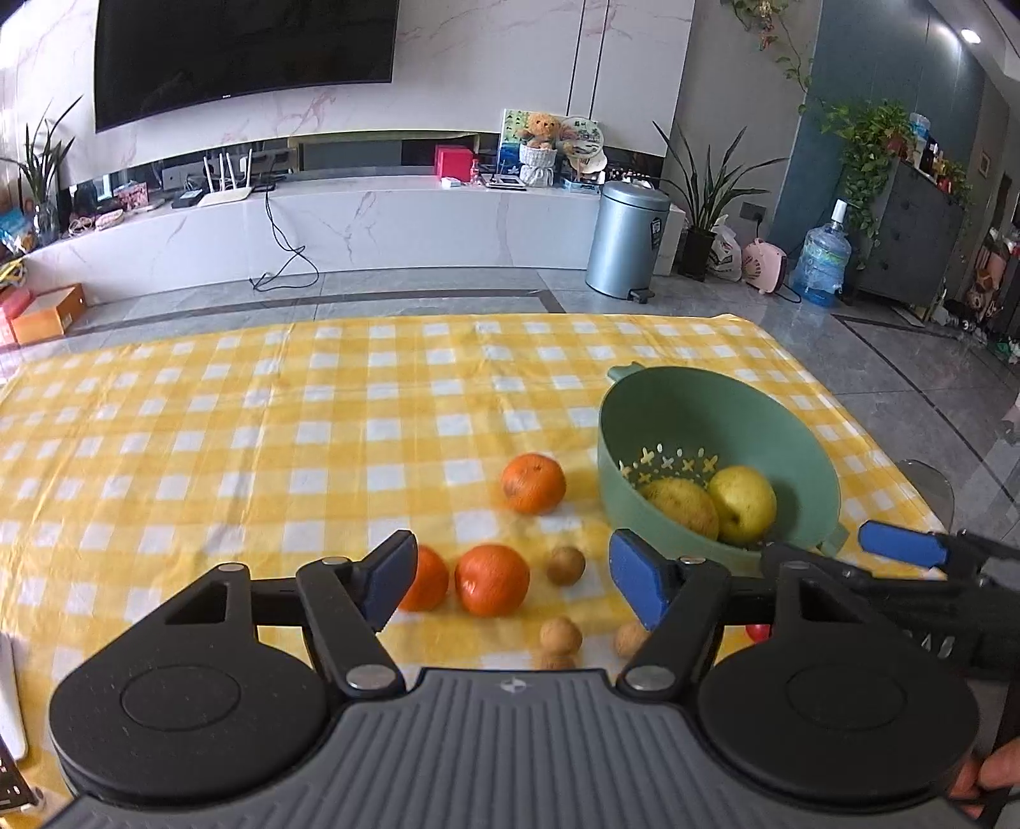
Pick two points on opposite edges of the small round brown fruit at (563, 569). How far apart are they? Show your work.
True span ≈ 2.8 cm
Edge pixels: (556, 585), (574, 547)
Span in pixels = √((574 - 556)² + (585 - 547)²) = 42 px
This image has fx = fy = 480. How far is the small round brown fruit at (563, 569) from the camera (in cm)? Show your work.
Distance from the camera = focal length × true span / span in pixels = 480 × 2.8 / 42 = 32.0 cm
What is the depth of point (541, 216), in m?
1.630
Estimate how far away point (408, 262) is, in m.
1.624
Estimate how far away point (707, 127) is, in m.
1.721
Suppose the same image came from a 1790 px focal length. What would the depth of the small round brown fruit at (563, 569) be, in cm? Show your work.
Distance from the camera = focal length × true span / span in pixels = 1790 × 2.8 / 42 = 119.3 cm
